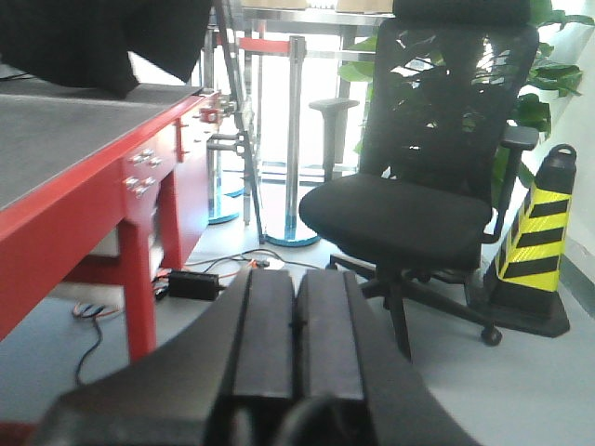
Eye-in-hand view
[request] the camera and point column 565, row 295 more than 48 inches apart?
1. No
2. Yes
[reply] 2
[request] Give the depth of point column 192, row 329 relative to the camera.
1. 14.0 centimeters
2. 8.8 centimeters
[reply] 2
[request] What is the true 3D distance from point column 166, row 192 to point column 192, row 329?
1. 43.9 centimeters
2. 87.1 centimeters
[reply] 2
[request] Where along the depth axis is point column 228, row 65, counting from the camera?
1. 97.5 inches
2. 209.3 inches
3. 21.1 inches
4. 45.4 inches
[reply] 4
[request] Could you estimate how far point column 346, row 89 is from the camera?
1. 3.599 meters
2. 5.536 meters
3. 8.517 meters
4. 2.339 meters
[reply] 4
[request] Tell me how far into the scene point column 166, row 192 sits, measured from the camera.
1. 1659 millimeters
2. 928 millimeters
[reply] 2
